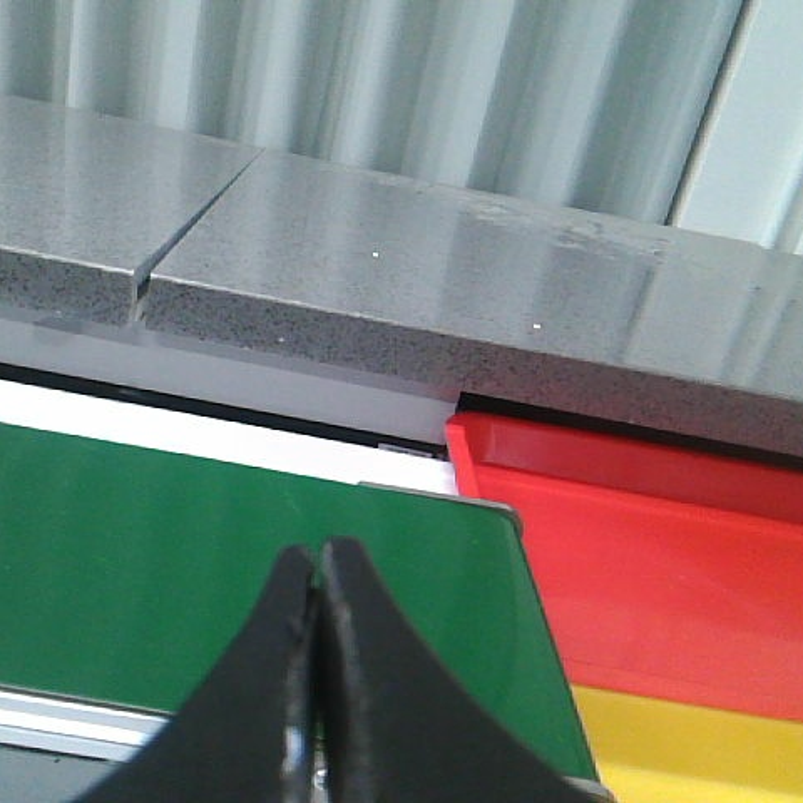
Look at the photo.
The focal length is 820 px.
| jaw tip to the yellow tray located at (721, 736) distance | 304 mm |
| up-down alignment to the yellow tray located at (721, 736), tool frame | down 188 mm |
